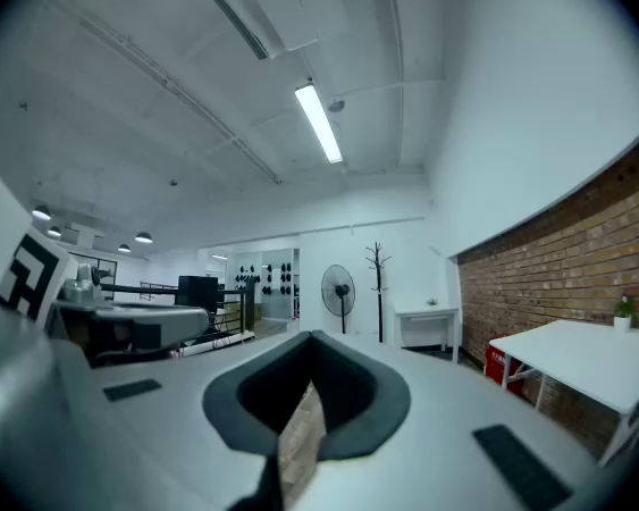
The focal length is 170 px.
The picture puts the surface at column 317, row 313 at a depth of 2.91 metres.
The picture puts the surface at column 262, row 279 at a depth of 5.29 metres.
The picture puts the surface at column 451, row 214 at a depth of 1.95 metres.
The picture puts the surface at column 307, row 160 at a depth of 2.97 metres.
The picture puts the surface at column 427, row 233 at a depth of 2.48 metres.
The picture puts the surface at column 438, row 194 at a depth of 2.24 metres.
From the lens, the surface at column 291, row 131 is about 2.24 metres away.
